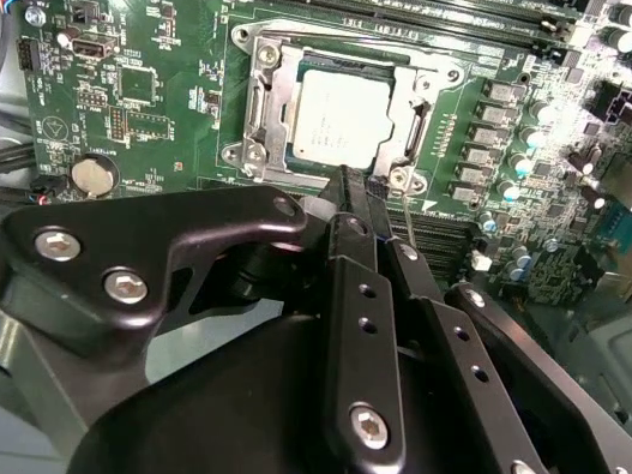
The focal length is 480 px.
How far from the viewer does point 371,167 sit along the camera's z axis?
0.744 ft

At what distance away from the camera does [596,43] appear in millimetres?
200

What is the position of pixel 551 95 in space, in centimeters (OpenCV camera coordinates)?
(10.7, -6.5, 21.2)

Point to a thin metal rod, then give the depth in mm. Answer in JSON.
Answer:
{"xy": [408, 219], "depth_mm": 244}

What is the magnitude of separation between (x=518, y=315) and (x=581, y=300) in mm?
38

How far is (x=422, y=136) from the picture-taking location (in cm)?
21.8

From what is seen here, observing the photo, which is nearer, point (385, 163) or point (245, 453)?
point (245, 453)

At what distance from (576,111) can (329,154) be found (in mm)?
116

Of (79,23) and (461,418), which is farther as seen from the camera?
(79,23)

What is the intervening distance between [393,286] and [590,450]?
0.05 metres

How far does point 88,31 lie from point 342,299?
0.592 ft

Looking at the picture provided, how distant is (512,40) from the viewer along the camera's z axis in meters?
0.20

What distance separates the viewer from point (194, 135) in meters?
0.23

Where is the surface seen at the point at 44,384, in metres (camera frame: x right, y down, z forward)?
(-0.038, 0.021, 0.066)

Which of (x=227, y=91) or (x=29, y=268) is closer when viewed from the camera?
(x=29, y=268)

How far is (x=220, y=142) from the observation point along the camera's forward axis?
0.23 m

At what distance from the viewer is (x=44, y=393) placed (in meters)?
0.07

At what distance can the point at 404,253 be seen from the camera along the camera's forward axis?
127mm

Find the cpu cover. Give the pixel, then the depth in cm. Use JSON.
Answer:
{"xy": [268, 105], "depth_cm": 21.0}
